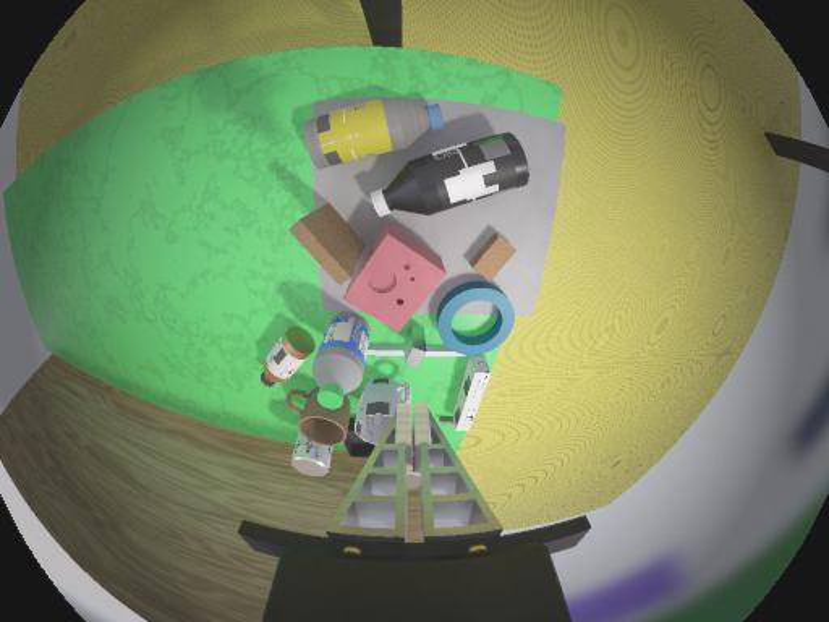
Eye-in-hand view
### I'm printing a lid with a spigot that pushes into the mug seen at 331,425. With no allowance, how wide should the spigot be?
approximately 0.08 metres

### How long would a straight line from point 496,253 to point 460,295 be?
approximately 0.07 metres

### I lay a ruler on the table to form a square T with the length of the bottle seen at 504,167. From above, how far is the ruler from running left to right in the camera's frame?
approximately 73 degrees

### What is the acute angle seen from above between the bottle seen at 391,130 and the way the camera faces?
approximately 82 degrees

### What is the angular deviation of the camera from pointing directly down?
approximately 30 degrees

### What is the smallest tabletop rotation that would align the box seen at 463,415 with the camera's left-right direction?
approximately 84 degrees

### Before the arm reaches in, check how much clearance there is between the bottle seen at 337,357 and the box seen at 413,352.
approximately 0.05 metres

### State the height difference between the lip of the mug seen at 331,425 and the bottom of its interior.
approximately 0.07 metres

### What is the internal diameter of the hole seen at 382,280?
approximately 0.03 metres

